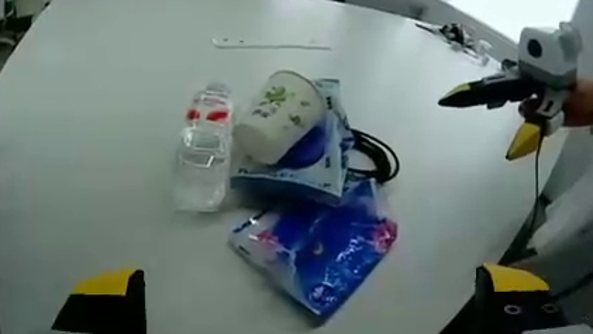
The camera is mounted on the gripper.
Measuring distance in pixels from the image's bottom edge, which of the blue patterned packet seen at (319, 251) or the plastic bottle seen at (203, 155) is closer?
the blue patterned packet
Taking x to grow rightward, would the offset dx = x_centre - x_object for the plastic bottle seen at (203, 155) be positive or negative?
positive
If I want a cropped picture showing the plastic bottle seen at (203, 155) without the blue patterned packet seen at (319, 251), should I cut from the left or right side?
right
